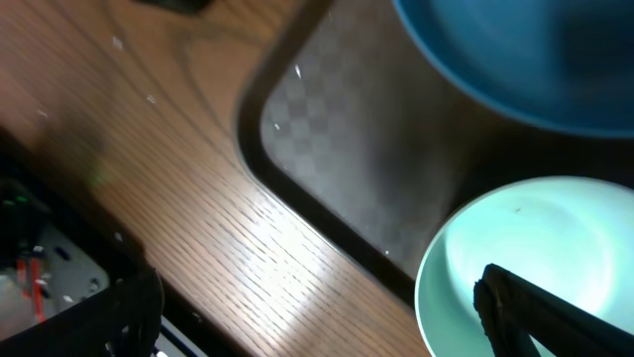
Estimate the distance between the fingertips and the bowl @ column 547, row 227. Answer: 159 mm
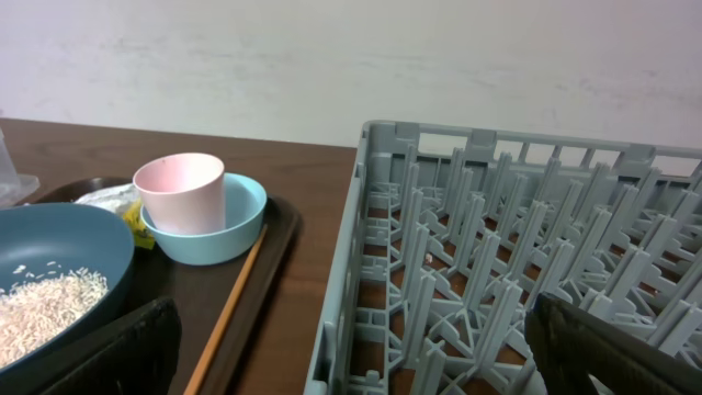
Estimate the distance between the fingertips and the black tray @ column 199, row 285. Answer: 268 mm
